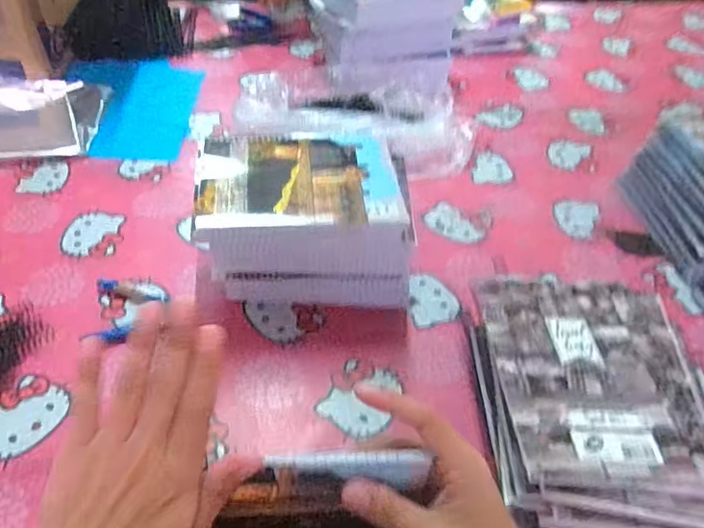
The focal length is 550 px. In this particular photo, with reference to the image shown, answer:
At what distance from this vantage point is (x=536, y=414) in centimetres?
45.3

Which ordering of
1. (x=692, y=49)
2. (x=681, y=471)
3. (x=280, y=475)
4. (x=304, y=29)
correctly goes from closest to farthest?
(x=280, y=475) → (x=681, y=471) → (x=304, y=29) → (x=692, y=49)

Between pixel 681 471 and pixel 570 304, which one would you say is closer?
pixel 681 471

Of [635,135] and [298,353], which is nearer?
[298,353]

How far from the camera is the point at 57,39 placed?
35.36 inches

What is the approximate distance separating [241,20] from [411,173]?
62.0cm

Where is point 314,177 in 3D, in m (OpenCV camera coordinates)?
(-0.040, -0.088, 0.557)

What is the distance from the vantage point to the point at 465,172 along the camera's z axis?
837 millimetres

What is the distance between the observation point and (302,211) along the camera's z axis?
52.0 centimetres

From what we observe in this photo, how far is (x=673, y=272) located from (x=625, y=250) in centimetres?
5.7

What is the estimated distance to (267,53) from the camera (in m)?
1.04

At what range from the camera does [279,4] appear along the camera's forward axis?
1029 millimetres

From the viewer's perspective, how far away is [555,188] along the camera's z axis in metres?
0.84

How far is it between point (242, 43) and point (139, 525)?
0.97 m

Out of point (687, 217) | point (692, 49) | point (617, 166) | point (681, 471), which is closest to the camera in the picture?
point (681, 471)

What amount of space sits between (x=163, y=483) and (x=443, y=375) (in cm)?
34.2

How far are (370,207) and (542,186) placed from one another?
41.2 centimetres

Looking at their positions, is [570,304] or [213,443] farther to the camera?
[570,304]

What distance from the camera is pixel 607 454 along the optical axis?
17.35 inches

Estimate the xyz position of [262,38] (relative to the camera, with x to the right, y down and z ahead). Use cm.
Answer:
(-18.0, -44.3, 107.2)

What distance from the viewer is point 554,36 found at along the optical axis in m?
1.23

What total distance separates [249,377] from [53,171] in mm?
446

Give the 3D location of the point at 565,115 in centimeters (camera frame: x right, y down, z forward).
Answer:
(36.3, -25.5, 99.9)
